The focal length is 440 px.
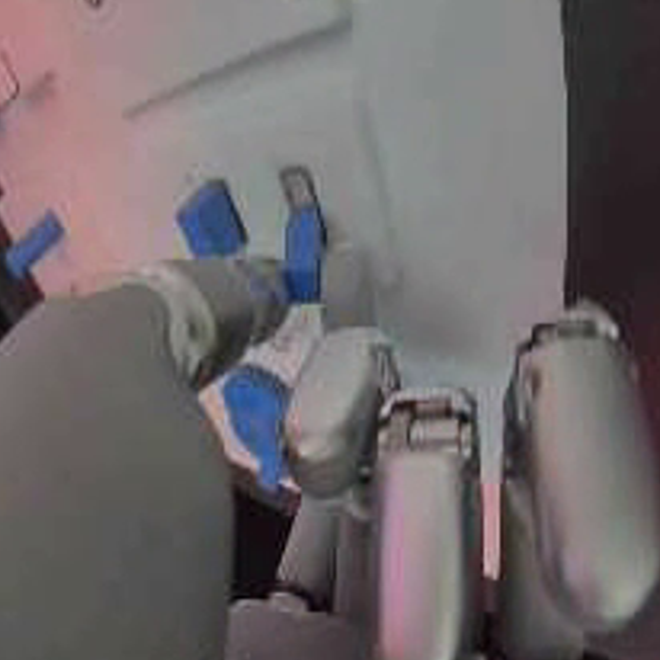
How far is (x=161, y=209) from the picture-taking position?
18.3 cm

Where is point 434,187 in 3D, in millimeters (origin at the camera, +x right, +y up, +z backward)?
(30, 33, -122)

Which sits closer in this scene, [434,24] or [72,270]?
[434,24]

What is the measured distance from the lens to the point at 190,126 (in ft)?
0.48

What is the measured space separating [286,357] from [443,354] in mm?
86

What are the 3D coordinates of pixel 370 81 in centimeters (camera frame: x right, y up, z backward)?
(1.2, 5.4, -11.2)

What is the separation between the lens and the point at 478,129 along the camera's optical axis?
0.347ft

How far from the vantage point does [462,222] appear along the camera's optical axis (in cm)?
12.4

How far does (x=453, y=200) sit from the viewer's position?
121 millimetres

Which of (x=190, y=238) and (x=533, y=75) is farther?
(x=190, y=238)

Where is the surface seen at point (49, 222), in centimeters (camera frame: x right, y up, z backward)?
(-16.9, 5.5, -22.6)

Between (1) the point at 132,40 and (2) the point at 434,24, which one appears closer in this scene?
(2) the point at 434,24

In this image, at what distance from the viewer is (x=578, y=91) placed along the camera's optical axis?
0.09m

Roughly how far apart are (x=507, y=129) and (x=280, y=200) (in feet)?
0.25

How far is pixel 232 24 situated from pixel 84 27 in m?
0.07

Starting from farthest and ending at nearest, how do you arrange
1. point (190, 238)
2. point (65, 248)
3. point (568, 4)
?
point (65, 248) > point (190, 238) > point (568, 4)

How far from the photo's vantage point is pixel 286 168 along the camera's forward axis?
0.13m

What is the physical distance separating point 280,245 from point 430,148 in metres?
0.06

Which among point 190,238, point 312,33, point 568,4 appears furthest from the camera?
point 190,238

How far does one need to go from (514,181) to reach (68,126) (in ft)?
0.67

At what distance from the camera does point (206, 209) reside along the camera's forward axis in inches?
5.76

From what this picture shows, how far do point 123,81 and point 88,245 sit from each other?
0.416 feet

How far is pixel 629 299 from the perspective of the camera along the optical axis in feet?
0.37
